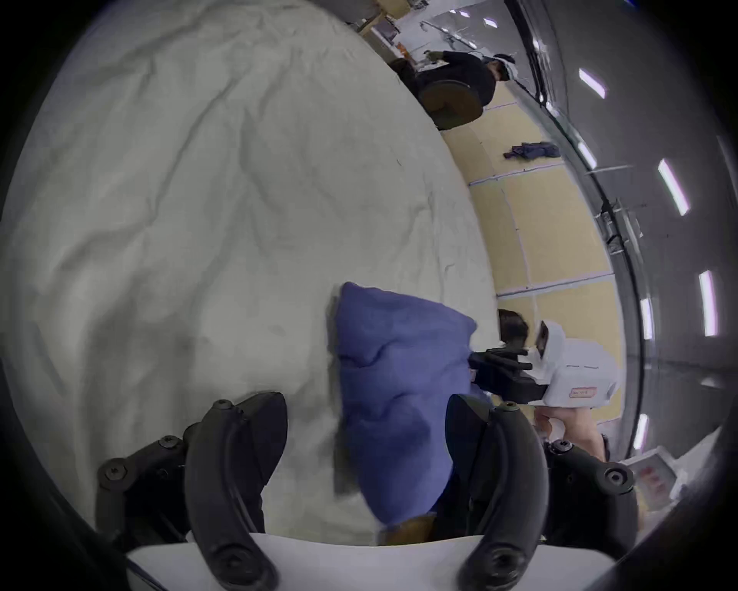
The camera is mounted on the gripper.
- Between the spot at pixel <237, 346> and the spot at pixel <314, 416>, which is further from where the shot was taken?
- The spot at pixel <314, 416> lies farther out.
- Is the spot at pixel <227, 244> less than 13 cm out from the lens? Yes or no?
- Yes
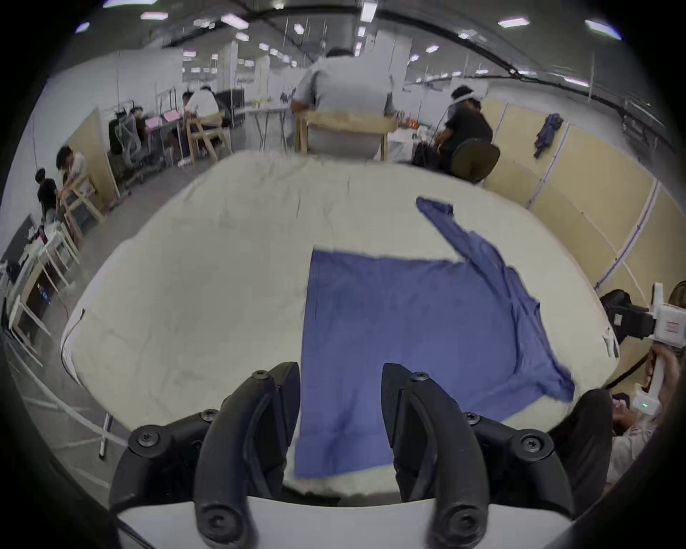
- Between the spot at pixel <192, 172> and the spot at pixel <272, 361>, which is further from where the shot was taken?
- The spot at pixel <192, 172> lies farther out.
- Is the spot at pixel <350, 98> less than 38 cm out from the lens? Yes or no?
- No
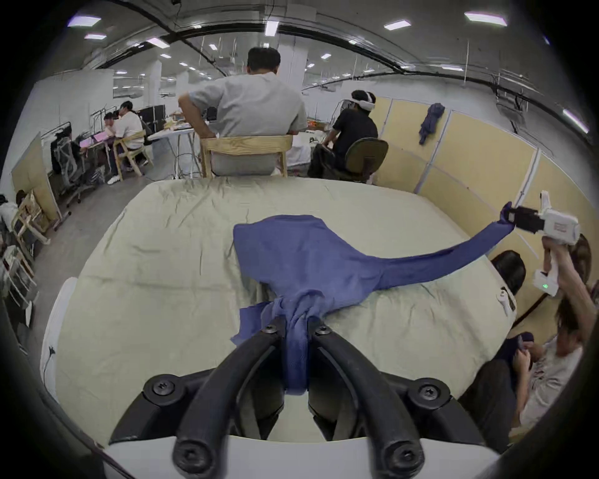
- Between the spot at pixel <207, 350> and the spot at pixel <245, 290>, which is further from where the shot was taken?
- The spot at pixel <245, 290> lies farther out.
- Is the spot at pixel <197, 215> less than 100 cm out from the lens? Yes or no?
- Yes
